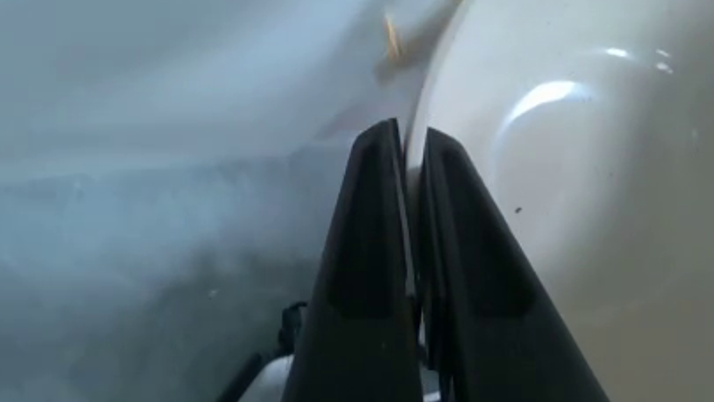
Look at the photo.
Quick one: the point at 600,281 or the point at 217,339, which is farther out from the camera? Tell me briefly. Looks like the point at 217,339.
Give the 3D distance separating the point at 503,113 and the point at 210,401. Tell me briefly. It's about 81.0 centimeters.
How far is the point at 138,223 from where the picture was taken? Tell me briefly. 84.2 centimeters or so.
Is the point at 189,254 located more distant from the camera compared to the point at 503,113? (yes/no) yes
